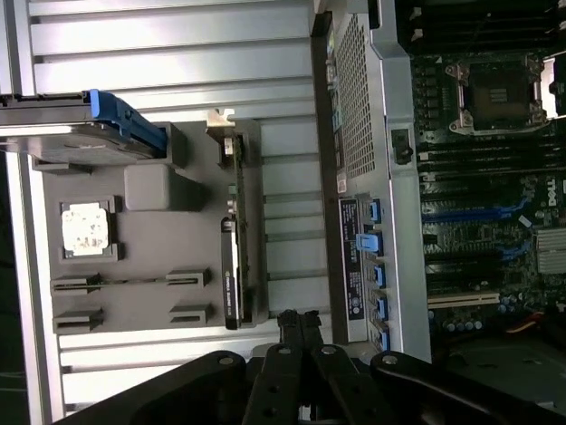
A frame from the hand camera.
Tell me the distance from the viewpoint to the case wall at (354, 175).
Options: 556 millimetres | 281 millimetres
281 millimetres
Give an estimate of the distance between pixel (138, 362) and the processor chip at (87, 228).
Options: 72 millimetres | 148 millimetres | 35 millimetres
148 millimetres
How do the gpu at (230, 266) and the processor chip at (87, 228) compare, which is closer to the camera?
Options: the gpu | the processor chip
the gpu
If you measured straight from pixel (30, 64) to the case wall at (354, 175) with a ruler, what would you get?
Options: 1619 millimetres | 3501 millimetres | 346 millimetres | 749 millimetres
346 millimetres
